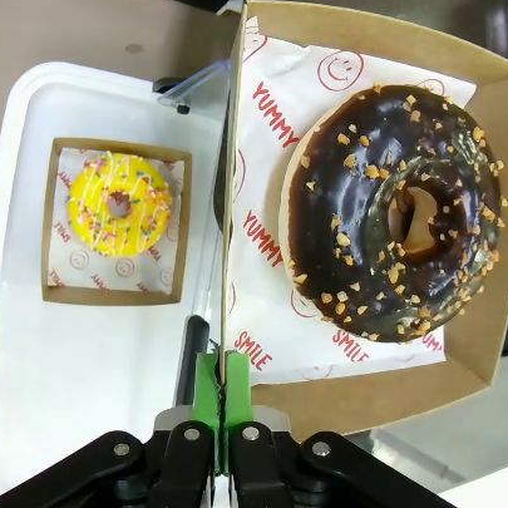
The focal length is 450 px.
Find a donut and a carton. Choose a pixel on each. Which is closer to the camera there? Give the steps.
Donut: pixel (118, 203), depth ≈ 39.5 cm
Carton: pixel (333, 400), depth ≈ 18.0 cm
Compare the depths: 18.0 < 39.5
Answer: carton
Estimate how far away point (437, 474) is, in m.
1.576
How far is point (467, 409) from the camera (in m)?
2.112
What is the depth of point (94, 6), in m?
0.391
